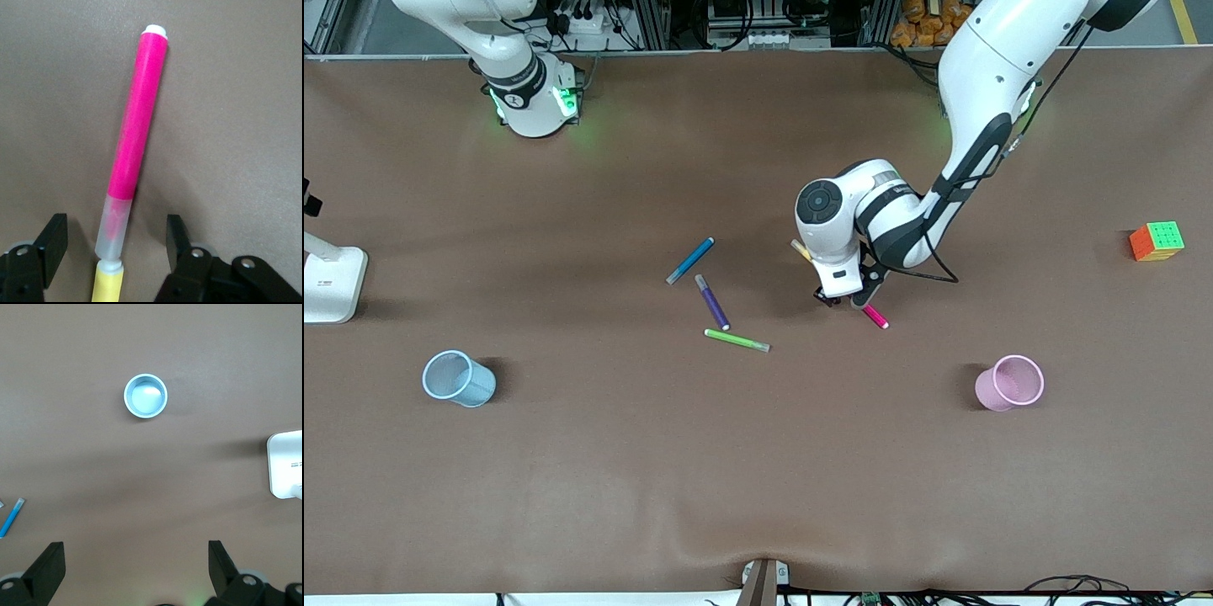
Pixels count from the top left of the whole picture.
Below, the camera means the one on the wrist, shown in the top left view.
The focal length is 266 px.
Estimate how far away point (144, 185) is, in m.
0.152
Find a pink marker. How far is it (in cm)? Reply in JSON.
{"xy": [136, 122], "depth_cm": 14.1}
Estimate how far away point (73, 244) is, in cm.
15.8
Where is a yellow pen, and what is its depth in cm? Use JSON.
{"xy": [106, 285], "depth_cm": 14.7}
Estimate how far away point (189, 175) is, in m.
0.148
